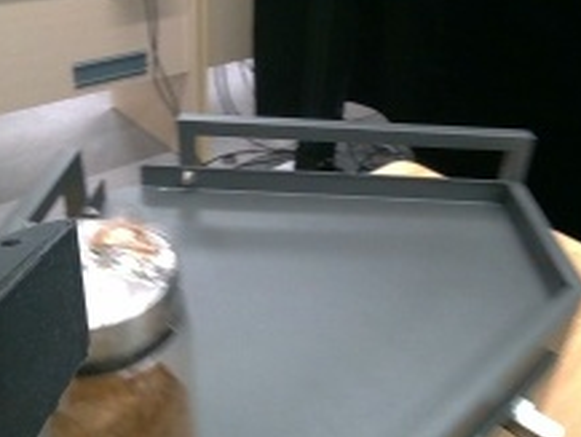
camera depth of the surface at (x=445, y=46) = 52.1 in
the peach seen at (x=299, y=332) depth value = peach not found
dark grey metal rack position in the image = (x=360, y=315)
